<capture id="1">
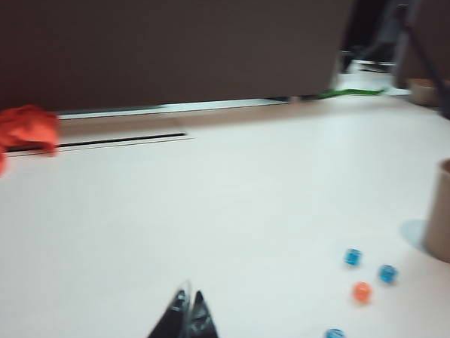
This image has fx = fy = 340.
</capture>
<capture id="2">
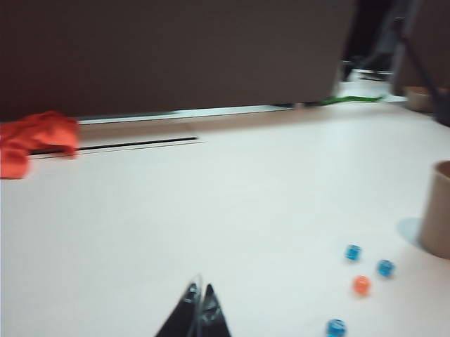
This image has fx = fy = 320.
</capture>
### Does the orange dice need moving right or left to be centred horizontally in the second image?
Left

